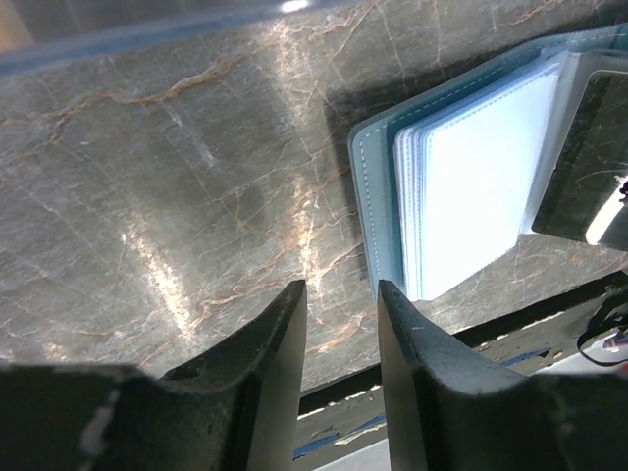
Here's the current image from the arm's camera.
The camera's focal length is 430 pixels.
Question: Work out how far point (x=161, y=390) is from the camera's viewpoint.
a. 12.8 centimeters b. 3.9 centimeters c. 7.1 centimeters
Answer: b

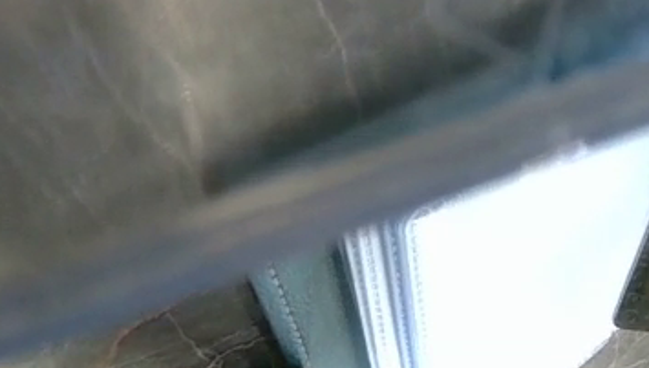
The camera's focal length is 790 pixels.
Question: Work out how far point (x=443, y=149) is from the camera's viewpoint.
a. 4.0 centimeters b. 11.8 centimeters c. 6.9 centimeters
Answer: b

